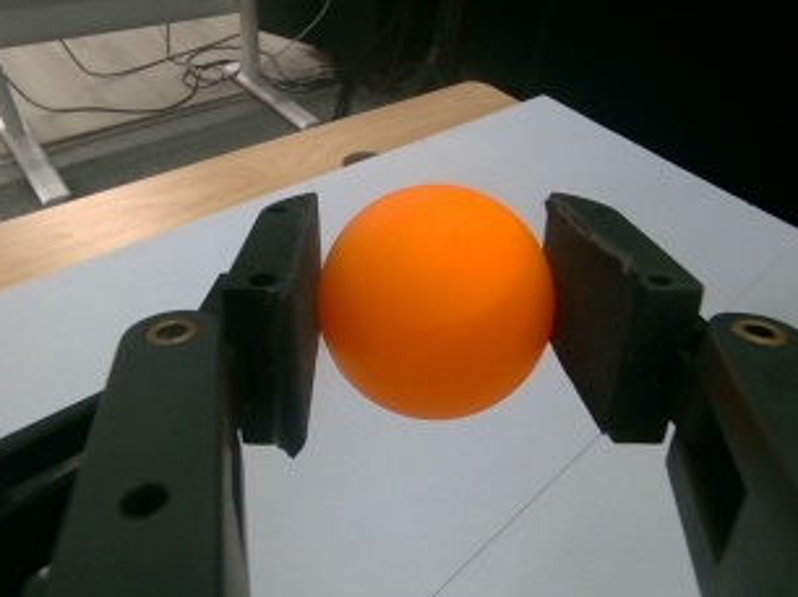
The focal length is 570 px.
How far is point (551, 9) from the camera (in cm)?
138.9
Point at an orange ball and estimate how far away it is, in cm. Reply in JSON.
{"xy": [436, 282], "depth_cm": 9.3}
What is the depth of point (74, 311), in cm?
34.7
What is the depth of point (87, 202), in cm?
45.9
